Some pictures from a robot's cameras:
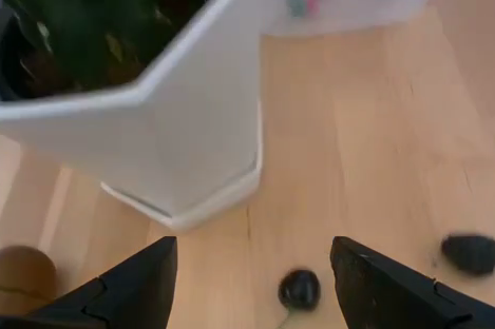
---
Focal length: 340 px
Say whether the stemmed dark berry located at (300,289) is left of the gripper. No.
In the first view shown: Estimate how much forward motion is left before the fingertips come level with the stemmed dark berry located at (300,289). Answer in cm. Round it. Approximately 7 centimeters.
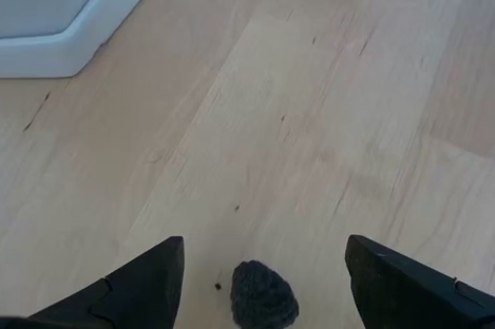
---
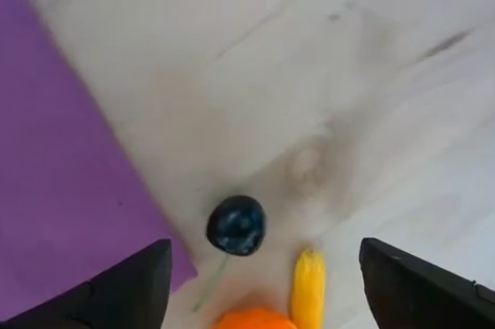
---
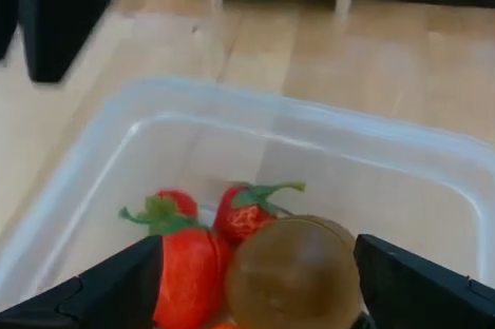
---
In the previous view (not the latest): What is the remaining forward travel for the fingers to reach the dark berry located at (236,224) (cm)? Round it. Approximately 3 centimeters.
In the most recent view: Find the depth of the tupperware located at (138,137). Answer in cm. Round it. Approximately 16 centimeters.
